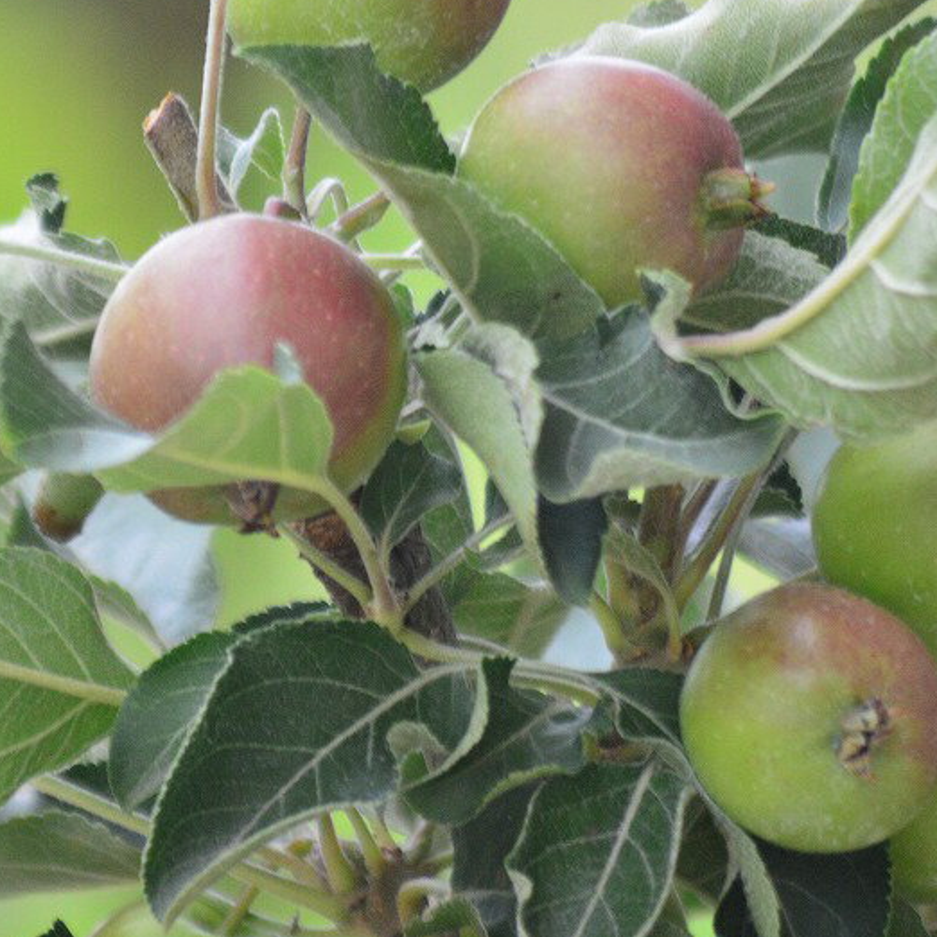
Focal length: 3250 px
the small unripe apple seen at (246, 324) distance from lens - 16.5 inches.
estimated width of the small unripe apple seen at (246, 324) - 1.6 inches.
